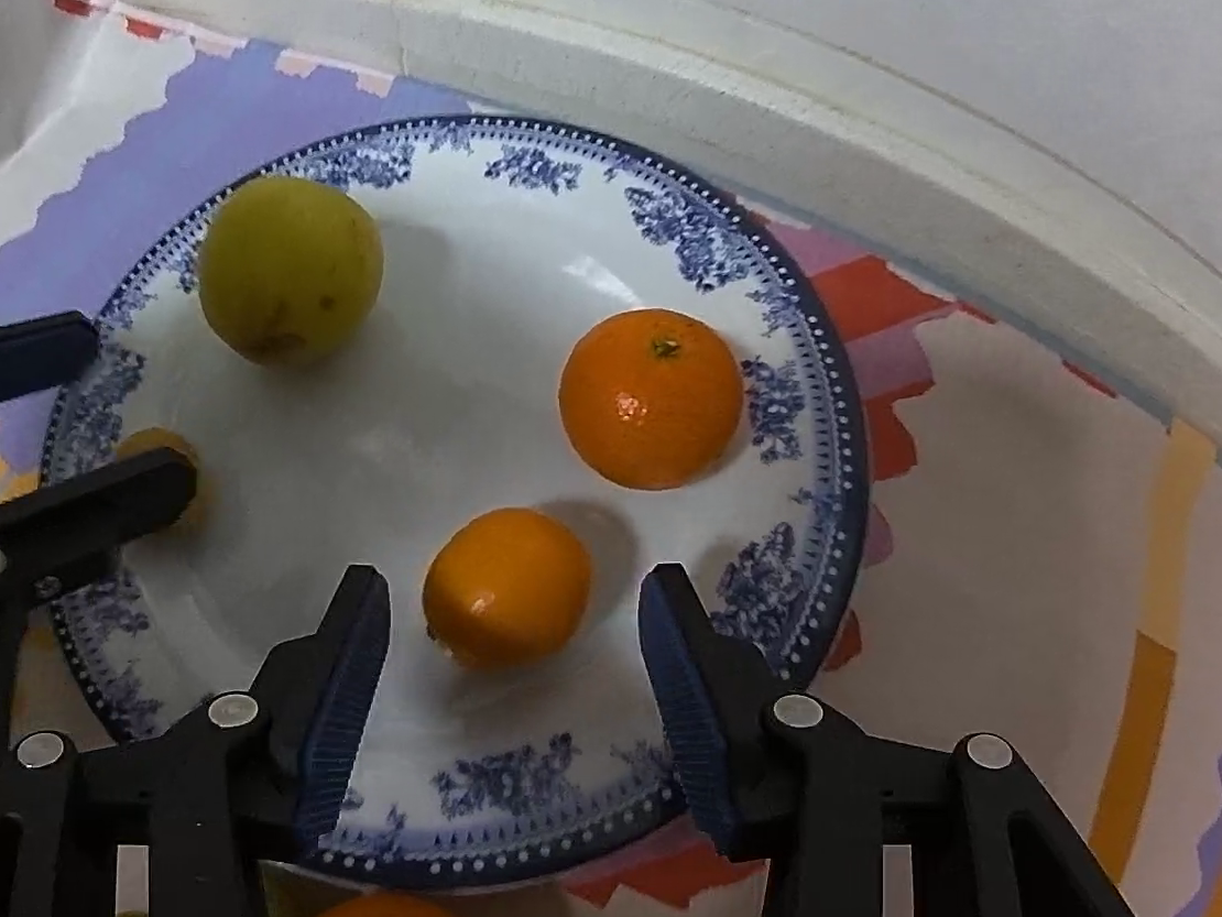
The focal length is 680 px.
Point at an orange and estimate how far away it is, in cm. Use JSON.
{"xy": [506, 592], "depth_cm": 12.2}
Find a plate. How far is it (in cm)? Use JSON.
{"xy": [519, 229], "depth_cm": 19.9}
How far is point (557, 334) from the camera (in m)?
0.181
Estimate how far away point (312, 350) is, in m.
0.160
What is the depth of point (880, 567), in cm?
14.8
